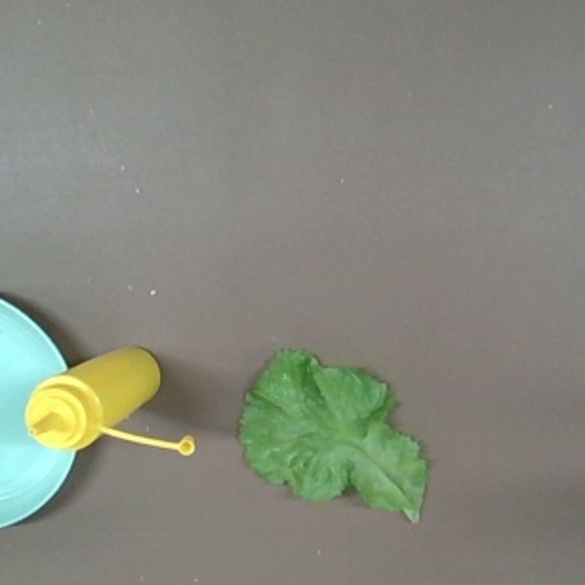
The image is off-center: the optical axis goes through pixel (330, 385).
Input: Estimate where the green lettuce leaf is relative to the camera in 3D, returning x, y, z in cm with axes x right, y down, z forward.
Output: (-0.9, 4.1, 57.6)
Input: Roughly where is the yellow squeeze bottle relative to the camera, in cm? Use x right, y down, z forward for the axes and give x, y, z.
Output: (-15.0, 1.2, 43.8)
